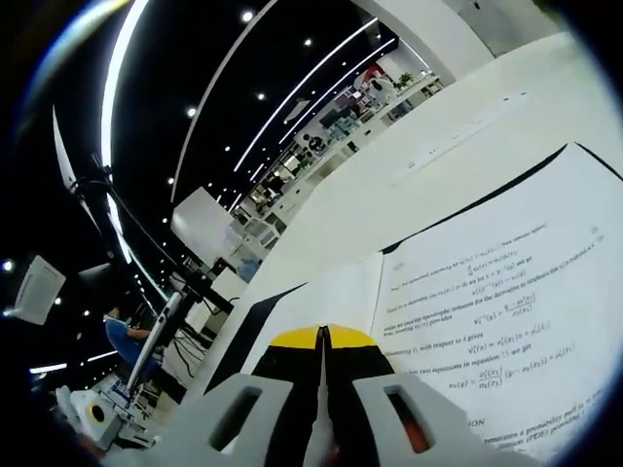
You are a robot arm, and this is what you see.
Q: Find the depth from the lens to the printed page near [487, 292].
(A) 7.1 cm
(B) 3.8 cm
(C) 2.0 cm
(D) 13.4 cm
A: (A)
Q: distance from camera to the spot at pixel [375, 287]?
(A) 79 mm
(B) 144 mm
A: (B)
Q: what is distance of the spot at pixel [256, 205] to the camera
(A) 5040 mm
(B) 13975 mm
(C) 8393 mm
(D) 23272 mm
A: (A)
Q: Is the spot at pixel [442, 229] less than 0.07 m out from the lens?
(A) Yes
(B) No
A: (B)
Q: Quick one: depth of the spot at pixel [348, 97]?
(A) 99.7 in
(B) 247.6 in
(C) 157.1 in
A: (C)
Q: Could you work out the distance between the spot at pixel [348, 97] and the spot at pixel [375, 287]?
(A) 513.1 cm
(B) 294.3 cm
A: (A)
